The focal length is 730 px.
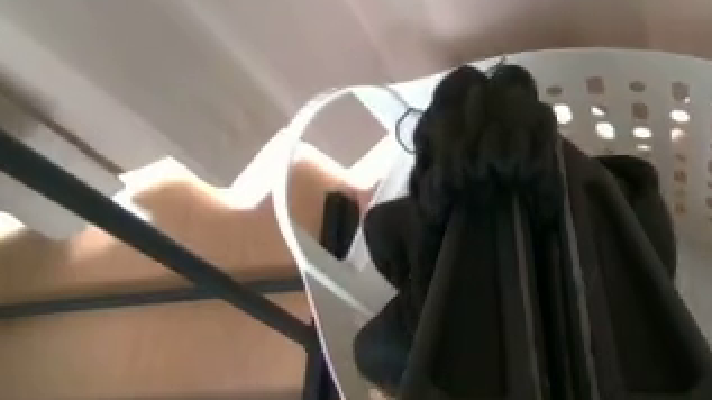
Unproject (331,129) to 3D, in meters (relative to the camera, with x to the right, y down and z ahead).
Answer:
(-0.027, -0.086, 0.916)

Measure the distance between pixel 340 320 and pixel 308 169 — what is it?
0.520 m

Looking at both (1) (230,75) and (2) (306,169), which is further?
(2) (306,169)

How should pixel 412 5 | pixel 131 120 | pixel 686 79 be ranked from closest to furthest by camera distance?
pixel 686 79 < pixel 412 5 < pixel 131 120

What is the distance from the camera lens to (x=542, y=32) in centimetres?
77.8

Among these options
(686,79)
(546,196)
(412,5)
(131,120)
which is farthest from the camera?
(131,120)

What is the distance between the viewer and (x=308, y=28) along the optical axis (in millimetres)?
800

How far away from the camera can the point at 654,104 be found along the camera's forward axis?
1.928ft

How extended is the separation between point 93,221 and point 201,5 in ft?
0.817

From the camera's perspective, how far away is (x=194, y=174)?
1028 millimetres

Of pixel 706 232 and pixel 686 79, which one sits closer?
pixel 686 79

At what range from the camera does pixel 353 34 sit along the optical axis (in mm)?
838

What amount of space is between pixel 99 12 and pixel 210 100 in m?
0.184

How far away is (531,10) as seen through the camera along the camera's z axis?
0.744m

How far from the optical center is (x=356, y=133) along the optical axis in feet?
3.099

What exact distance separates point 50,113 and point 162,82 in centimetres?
19.0

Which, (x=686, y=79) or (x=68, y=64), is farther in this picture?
(x=68, y=64)

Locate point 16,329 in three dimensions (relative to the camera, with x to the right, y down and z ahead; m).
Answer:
(-0.469, 0.182, 1.118)

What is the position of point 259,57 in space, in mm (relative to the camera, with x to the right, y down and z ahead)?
(-97, -149, 790)

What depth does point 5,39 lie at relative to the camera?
0.772 m

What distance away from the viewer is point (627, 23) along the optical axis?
0.746m

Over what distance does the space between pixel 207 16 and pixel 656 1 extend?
0.443m

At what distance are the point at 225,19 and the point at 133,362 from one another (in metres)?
0.497
